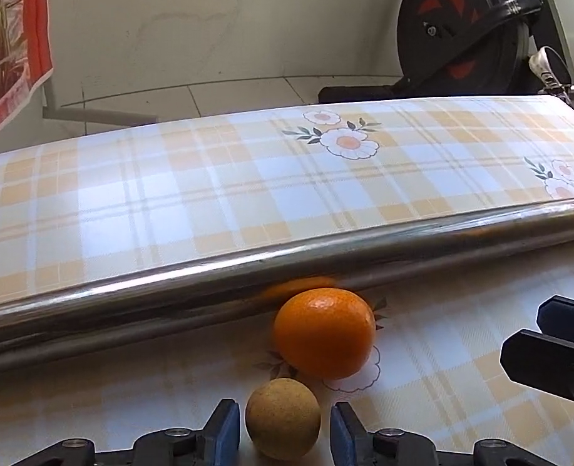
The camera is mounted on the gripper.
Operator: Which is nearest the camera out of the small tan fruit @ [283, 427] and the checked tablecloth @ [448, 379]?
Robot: the small tan fruit
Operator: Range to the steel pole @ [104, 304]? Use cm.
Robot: 16.5 centimetres
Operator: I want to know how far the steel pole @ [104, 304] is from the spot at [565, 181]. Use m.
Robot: 0.340 metres
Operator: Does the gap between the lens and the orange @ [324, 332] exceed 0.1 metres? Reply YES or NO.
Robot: YES
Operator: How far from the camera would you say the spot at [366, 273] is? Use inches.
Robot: 8.0 inches
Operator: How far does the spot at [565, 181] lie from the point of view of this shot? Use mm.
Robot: 327 millimetres
